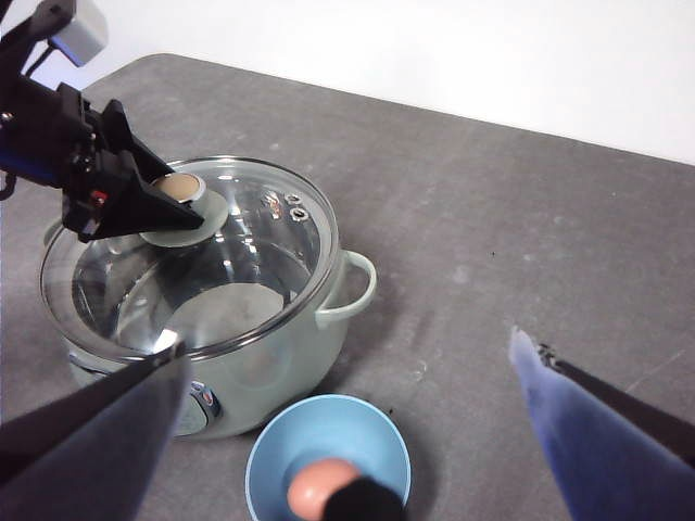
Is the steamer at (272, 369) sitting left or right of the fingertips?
Left.
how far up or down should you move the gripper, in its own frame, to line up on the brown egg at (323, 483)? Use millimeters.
217 millimeters down.
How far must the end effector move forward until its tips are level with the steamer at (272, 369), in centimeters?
20.5 centimeters.
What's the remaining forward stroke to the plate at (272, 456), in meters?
0.188 meters.
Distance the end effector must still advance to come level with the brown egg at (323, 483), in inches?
6.6 inches.
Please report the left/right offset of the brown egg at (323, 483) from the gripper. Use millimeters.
24 millimeters to the left.
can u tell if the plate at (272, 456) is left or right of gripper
Left.
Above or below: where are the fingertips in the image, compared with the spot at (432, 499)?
Above.
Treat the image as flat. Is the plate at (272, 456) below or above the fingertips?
Below.
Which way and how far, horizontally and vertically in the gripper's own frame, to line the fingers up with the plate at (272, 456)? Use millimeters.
65 millimeters to the left, 211 millimeters down.
